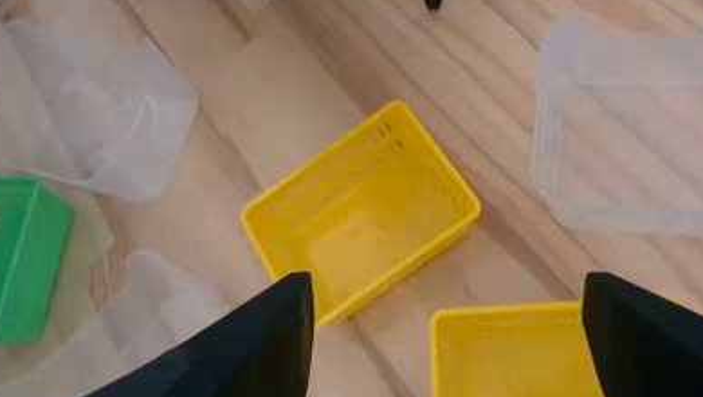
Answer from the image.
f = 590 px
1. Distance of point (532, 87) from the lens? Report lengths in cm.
About 46.7 cm.
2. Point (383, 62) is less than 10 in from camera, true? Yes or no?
No.
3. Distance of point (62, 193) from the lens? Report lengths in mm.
About 603 mm.
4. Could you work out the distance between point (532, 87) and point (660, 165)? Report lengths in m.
About 0.117 m.
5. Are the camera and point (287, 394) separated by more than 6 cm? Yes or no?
Yes.
